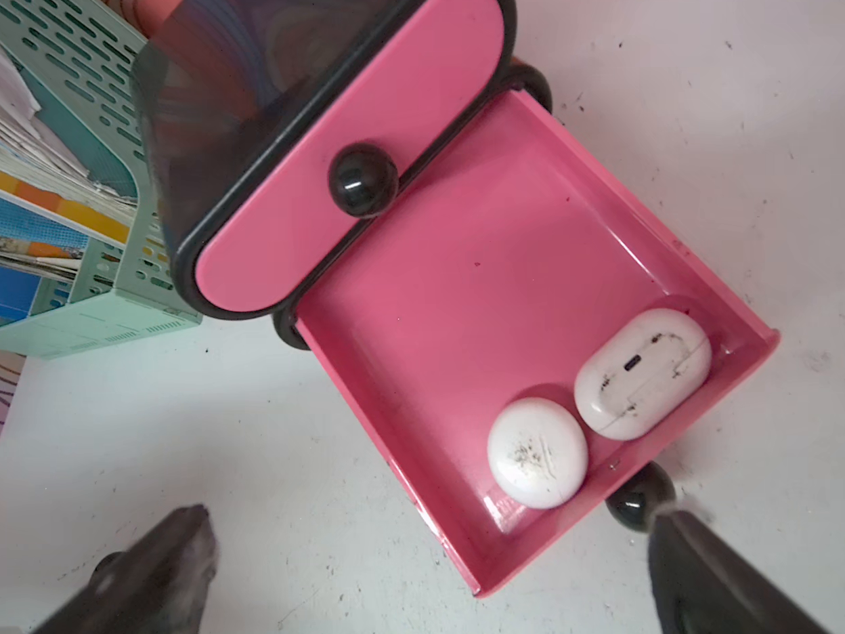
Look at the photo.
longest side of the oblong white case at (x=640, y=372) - 67 mm
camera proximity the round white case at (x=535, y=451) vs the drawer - the round white case
